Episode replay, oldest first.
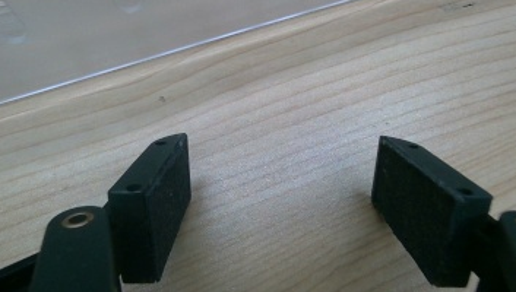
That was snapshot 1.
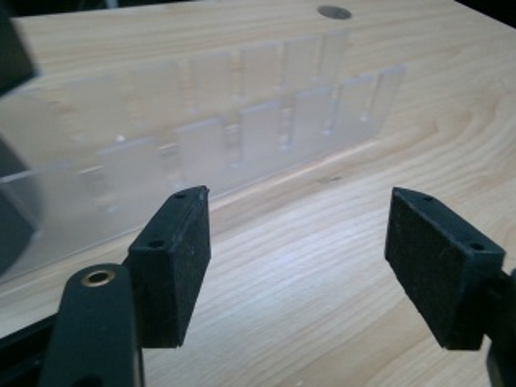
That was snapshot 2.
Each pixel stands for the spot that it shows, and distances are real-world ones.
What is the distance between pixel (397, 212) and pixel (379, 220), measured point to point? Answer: 0.199 m
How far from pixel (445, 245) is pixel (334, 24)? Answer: 0.626 m
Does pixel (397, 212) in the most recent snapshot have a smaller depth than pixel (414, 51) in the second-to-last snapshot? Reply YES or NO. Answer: YES
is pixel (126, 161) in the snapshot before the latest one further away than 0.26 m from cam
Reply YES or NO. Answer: NO
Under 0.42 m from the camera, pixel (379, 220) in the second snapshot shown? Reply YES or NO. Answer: YES
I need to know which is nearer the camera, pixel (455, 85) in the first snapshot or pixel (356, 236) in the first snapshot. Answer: pixel (356, 236) in the first snapshot
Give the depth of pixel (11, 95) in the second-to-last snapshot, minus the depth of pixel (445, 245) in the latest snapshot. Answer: 0.094 m
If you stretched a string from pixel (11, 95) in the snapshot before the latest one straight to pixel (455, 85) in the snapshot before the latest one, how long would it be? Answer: 0.255 m
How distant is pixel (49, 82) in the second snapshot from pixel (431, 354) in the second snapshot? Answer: 0.463 m
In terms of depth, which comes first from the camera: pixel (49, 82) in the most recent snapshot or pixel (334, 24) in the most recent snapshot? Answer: pixel (49, 82) in the most recent snapshot
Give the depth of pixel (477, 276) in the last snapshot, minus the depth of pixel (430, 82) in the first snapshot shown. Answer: -0.118 m
